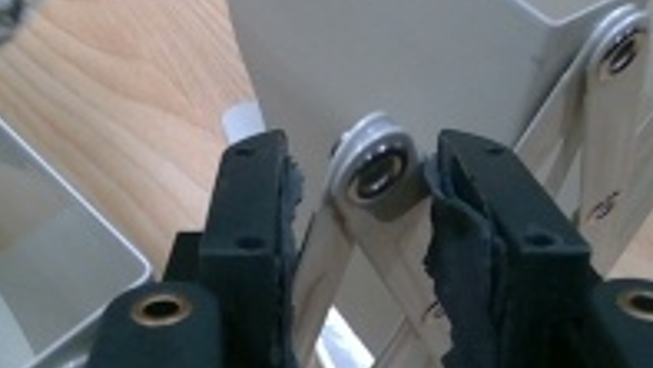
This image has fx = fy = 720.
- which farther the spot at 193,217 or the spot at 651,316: spot at 193,217
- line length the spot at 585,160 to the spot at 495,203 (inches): 2.0
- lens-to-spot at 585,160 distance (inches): 5.0
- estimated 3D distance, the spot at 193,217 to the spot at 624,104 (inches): 7.2
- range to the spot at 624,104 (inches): 4.6
